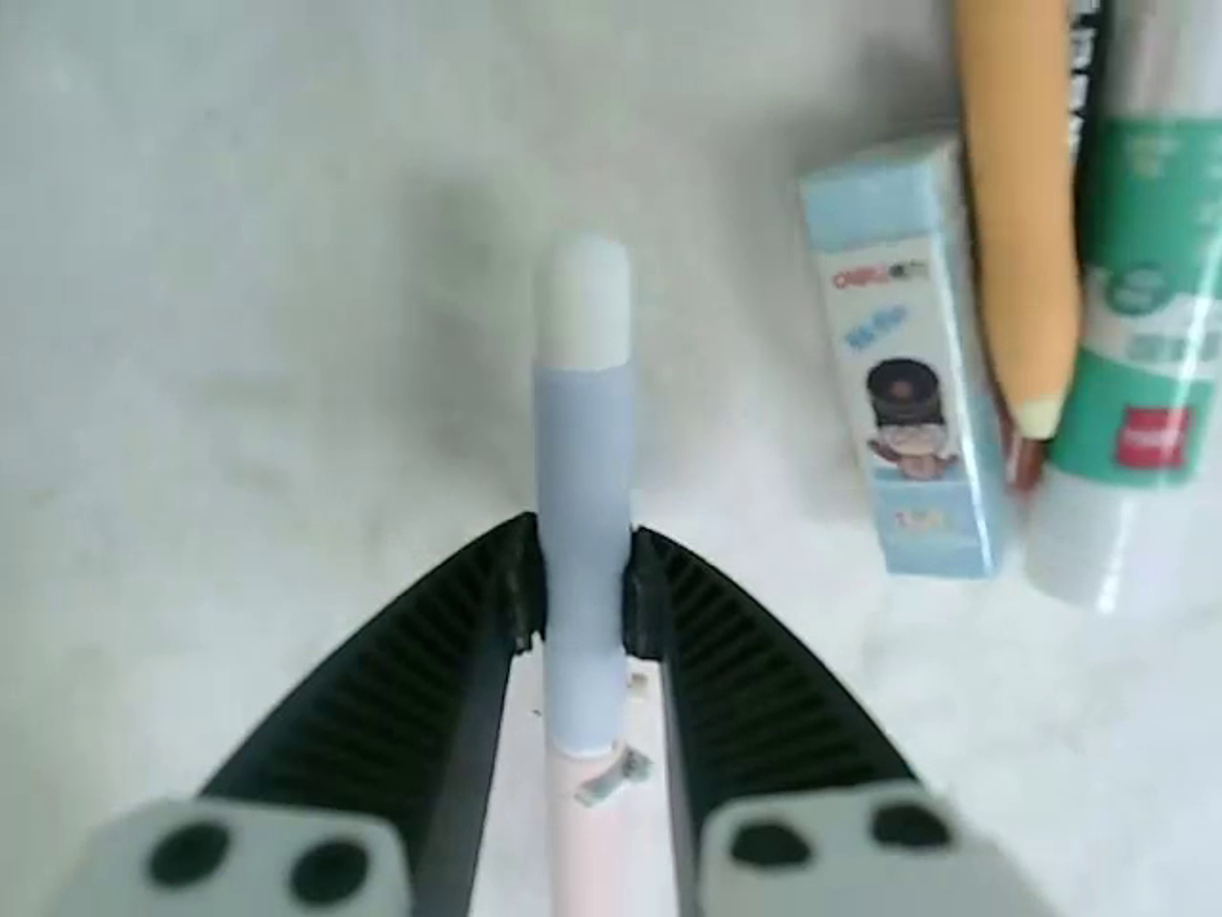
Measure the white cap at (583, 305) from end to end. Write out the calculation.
Physical size ≈ 1.9 cm
Opposite edges: (583, 235), (583, 369)
Size in pixels = 369 - 235 = 134 px
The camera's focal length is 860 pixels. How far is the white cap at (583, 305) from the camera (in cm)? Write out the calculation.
Distance from the camera = focal length · physical size / size in pixels = 860 · 1.9 / 134 = 12.2 cm
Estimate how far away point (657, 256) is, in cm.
16.1
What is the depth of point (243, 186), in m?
0.150
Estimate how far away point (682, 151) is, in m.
0.154
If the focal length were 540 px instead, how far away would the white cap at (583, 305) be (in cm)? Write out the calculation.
Distance from the camera = focal length · physical size / size in pixels = 540 · 1.9 / 134 = 7.7 cm
